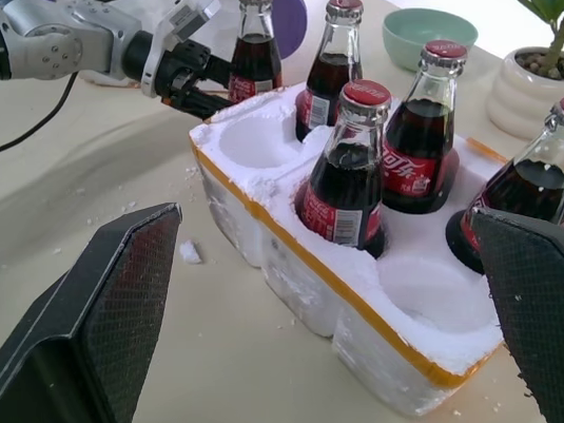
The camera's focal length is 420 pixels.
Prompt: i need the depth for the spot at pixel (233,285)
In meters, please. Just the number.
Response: 0.357

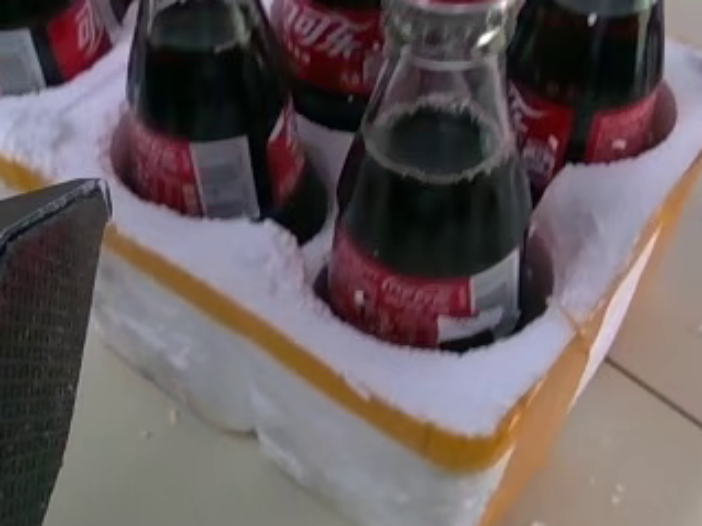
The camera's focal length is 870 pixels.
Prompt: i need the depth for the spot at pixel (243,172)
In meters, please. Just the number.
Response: 0.241

